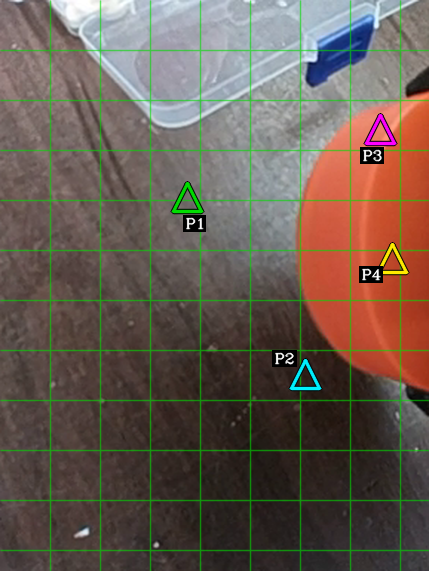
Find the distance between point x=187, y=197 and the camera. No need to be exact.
6 inches.
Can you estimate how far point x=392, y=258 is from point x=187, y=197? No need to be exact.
4 inches.
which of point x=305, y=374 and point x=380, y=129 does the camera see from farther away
Point x=305, y=374.
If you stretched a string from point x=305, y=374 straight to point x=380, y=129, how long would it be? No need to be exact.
4 inches.
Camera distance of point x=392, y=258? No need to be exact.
3 inches.
